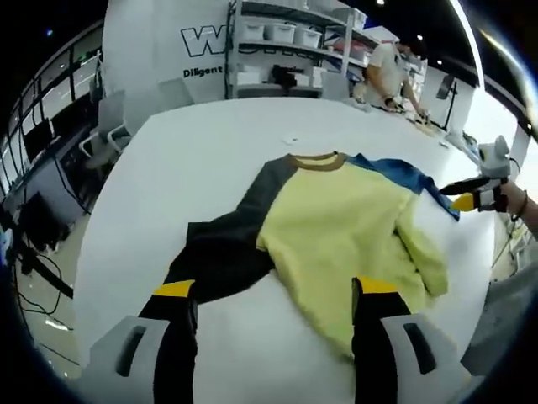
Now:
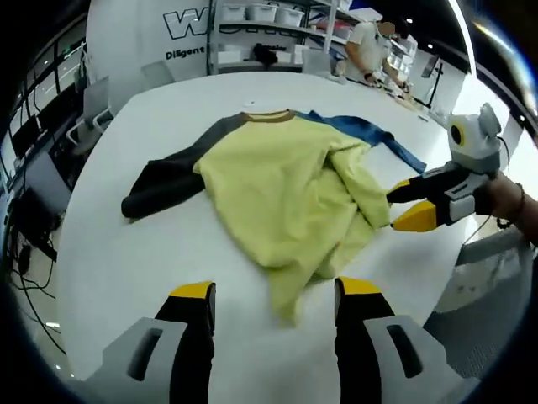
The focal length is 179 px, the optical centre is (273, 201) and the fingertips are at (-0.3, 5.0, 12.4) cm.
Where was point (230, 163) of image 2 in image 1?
[296, 232]
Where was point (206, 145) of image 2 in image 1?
[263, 205]
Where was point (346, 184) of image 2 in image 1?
[410, 252]
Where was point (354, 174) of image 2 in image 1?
[418, 242]
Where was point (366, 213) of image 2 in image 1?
[427, 283]
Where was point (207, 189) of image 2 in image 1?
[277, 272]
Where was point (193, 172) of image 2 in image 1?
[257, 248]
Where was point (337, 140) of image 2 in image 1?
[400, 200]
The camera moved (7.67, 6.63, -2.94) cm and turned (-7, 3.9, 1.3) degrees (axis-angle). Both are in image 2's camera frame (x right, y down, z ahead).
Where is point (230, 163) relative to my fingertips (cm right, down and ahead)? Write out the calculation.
In image 1: (296, 232)
Lens distortion: small
Without the rotation = (296, 232) rotated by (7, -3.9, -1.3) degrees = (284, 209)
Parallax in x = 284 - 230 = 54 px
Pixels from centre = 284 - 273 = 11 px
Depth = (focal length × move right - pixels from centre × move ahead) / parallax = (179 × 7.67 - 11 × (-2.94)) / 54 = (1372.93 - (-32.34)) / 54 = 1405.27 / 54 = 26.0 cm
Right of the camera ≈ -6.4 cm
Down from the camera ≈ -5.7 cm
Offset = (right, down, depth) - fingertips = (-6.4, -5.7, 26.0) - (-0.3, 5.0, 12.4) = (-6.1, -10.7, 13.6) cm
If I closed now, would that point be between the fingertips? no
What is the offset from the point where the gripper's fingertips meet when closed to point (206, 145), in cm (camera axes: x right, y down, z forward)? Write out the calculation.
In image 1: (263, 205)
Lens distortion: too large to triangulate
Estimated depth ≈ 26.9 cm
Right of the camera ≈ -11.0 cm
Down from the camera ≈ -9.3 cm
Offset = (right, down, depth) - fingertips = (-11.0, -9.3, 26.9) - (-0.3, 5.0, 12.4) = (-10.7, -14.3, 14.5) cm
If I closed now, would that point be between the fingertips? no
